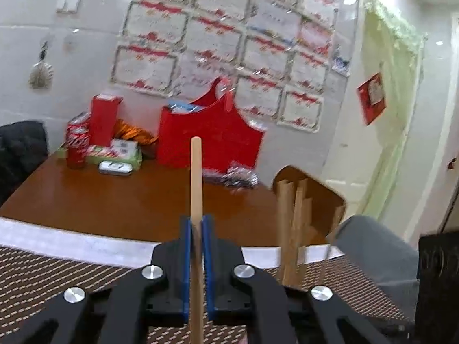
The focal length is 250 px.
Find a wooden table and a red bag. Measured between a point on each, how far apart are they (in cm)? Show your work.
Wooden table: pixel (135, 201), depth ≈ 61.4 cm
Red bag: pixel (212, 140), depth ≈ 94.0 cm
Offset in the image plane ≈ 28.2 cm
Depth offset = 94.0 - 61.4 = 32.6 cm
Distance = sqrt(offset in the image plane^2 + depth offset^2) = sqrt(28.2^2 + 32.6^2) = 43.1 cm
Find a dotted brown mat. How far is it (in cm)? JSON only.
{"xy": [1, 299], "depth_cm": 22.3}
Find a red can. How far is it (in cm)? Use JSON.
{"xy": [77, 144], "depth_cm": 69.6}
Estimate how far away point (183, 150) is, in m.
0.936
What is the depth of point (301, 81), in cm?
116.6
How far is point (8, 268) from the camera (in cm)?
27.9
